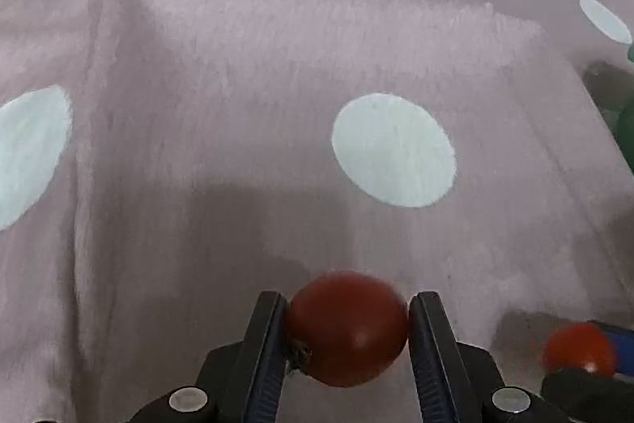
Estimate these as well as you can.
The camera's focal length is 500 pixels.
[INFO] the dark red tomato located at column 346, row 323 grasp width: 0.028 m.
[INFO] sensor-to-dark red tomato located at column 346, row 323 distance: 0.106 m.
